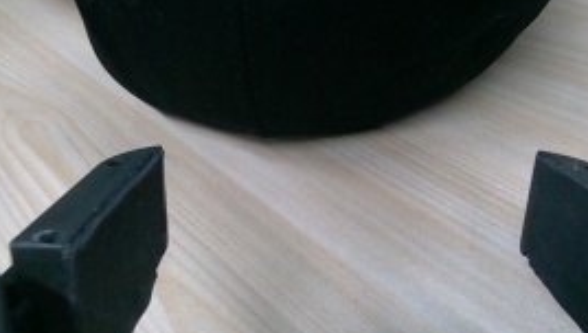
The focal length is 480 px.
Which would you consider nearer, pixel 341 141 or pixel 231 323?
pixel 231 323

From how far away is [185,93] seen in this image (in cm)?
16.3

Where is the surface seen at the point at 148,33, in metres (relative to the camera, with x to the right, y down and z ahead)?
(-0.045, -0.041, 0.147)

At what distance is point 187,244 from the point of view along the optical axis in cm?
15.0

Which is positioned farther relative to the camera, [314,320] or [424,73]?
[424,73]

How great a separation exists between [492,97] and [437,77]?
0.025 m

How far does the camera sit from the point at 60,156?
185 mm

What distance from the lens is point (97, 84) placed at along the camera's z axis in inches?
8.26

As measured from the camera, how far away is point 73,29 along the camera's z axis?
243 millimetres

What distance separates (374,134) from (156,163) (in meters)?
0.100

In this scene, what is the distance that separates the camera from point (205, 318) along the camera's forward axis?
13.4 centimetres

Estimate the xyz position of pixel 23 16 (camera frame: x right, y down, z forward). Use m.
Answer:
(-0.152, -0.084, 0.262)

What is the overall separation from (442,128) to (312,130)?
43 millimetres

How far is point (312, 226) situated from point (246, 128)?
0.043 m

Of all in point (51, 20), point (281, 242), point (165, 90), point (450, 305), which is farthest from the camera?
point (51, 20)

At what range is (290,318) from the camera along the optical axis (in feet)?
0.425

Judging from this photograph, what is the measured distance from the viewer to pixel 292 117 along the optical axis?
6.12 inches

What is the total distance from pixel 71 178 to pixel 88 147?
15 millimetres

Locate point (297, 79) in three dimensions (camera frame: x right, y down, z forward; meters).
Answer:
(0.001, -0.026, 0.144)

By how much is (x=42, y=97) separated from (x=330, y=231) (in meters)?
0.149

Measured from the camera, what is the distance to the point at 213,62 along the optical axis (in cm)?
14.5

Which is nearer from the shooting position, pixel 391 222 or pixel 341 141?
pixel 391 222

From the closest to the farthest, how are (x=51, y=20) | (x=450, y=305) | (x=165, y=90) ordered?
(x=450, y=305), (x=165, y=90), (x=51, y=20)
